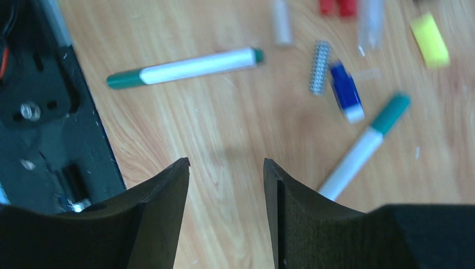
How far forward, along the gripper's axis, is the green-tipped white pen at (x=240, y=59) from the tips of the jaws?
7.0 centimeters
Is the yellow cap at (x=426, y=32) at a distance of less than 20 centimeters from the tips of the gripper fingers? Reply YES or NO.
YES
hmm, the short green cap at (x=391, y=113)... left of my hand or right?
right
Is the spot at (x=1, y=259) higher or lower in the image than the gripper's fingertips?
lower
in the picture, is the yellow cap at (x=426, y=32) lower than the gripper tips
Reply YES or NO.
NO
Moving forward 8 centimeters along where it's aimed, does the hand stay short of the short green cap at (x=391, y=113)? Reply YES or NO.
NO
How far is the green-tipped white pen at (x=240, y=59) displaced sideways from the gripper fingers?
right 0.9 centimeters
